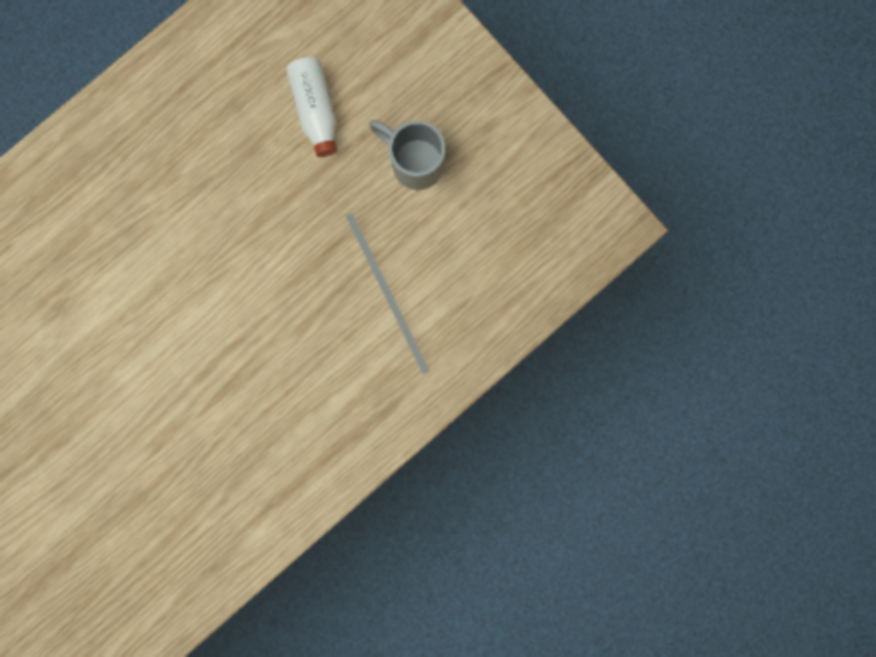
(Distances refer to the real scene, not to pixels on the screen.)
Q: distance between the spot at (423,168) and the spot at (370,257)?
14.3 cm
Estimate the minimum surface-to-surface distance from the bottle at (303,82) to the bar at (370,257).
8.4 cm
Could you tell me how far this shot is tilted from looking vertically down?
4 degrees
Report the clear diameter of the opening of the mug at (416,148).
6.4 cm
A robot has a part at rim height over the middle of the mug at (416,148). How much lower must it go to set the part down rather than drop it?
7.2 cm
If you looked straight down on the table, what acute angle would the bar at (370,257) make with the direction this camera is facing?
27 degrees
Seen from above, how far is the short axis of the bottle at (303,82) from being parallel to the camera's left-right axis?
16 degrees
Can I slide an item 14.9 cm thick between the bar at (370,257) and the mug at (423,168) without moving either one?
No
